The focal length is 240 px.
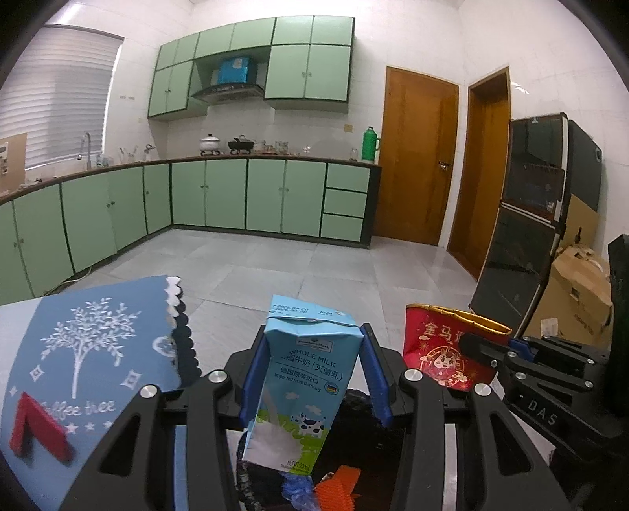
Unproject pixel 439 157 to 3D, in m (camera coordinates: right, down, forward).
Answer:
(1.360, -1.202, 2.161)

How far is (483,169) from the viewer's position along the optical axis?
191.7 centimetres

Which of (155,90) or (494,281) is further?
(155,90)

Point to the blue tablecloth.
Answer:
(79, 346)

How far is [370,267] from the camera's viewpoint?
5.801 feet

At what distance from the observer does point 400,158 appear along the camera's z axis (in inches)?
87.86

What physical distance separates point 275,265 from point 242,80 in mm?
1945

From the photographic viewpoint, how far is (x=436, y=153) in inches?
84.60

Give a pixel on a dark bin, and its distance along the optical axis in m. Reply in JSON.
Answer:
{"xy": [365, 452], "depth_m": 0.433}

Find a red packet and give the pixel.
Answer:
(436, 350)

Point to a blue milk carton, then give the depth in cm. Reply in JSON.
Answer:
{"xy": [301, 389], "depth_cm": 12.6}

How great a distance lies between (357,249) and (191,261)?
138.0 centimetres

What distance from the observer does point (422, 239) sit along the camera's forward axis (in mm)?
2553

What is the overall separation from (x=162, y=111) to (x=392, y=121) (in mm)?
2521

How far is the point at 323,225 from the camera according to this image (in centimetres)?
210.4

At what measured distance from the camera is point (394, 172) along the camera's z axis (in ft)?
7.554

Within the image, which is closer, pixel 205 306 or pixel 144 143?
pixel 205 306

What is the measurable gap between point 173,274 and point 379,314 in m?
1.314

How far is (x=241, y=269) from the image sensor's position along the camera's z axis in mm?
1578

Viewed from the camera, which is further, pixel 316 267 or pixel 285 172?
pixel 285 172

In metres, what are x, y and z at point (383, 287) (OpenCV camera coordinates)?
(0.444, 0.125, 1.513)
